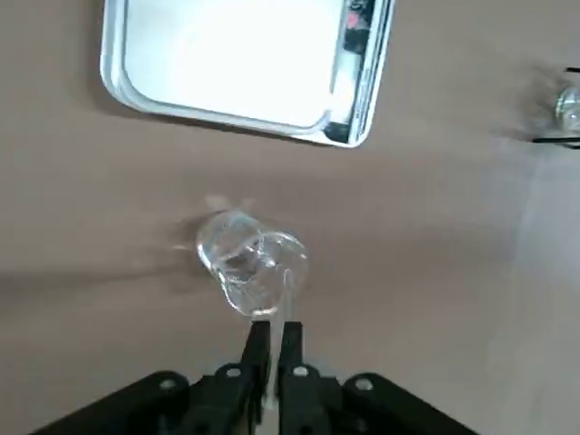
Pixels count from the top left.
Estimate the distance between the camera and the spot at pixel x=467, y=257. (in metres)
about 0.462 m
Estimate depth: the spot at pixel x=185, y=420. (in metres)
about 0.082 m
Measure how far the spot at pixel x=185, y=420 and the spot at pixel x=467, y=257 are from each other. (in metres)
about 0.451 m
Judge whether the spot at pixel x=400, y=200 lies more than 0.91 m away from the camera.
no
